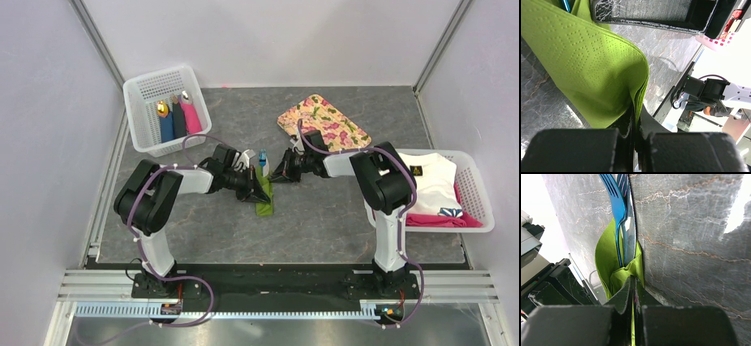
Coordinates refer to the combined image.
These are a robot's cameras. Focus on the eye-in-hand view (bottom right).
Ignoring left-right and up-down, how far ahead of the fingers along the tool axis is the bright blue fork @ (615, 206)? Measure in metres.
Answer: 0.035 m
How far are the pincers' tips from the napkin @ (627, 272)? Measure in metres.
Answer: 0.013 m
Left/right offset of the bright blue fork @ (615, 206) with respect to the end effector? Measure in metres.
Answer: 0.016 m to the left
